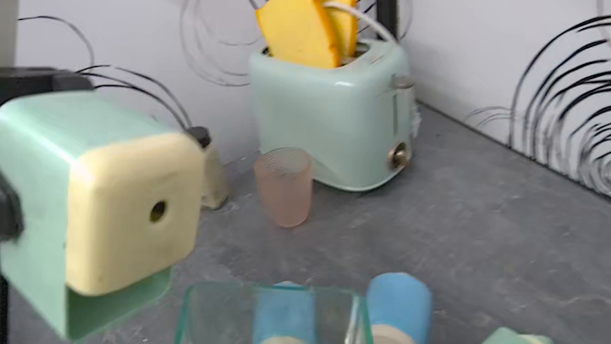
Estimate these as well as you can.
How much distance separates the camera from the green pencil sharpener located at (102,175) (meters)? approximately 0.145m
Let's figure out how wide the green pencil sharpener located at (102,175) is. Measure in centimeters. approximately 6.4cm
